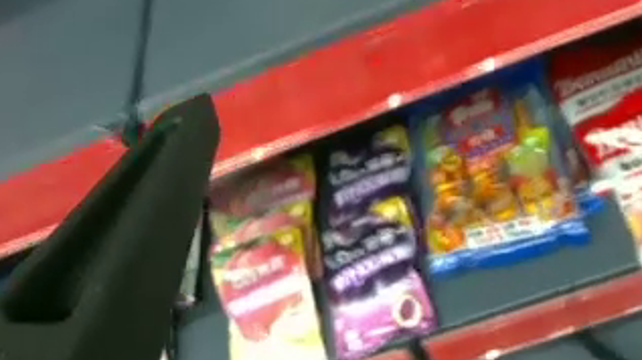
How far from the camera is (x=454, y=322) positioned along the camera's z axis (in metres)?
0.646

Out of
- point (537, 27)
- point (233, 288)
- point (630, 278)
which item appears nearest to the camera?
point (537, 27)

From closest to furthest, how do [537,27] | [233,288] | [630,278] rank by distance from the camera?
[537,27] < [630,278] < [233,288]

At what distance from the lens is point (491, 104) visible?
0.696 m

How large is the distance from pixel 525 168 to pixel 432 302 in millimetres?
163

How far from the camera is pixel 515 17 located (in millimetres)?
288

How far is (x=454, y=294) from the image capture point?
0.654 metres

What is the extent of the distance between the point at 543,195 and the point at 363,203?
20.5 centimetres

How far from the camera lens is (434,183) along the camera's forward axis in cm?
68.9

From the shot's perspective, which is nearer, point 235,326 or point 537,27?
point 537,27

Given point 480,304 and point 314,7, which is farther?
point 480,304

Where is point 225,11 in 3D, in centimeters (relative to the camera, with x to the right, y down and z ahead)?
(-5.0, -9.2, 37.0)

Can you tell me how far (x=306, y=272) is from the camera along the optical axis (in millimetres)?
725

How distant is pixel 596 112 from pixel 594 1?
1.307 ft

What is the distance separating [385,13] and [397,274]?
0.418 meters

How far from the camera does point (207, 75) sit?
0.346 m

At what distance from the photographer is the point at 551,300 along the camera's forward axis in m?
0.612

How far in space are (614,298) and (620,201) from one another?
0.092 m

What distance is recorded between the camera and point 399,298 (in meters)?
0.673

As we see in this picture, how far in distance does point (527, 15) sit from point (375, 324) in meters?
0.448

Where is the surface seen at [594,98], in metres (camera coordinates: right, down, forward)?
(0.284, -0.084, 0.655)

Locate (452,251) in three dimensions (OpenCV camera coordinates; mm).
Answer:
(131, 72, 650)

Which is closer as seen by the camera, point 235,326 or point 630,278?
point 630,278
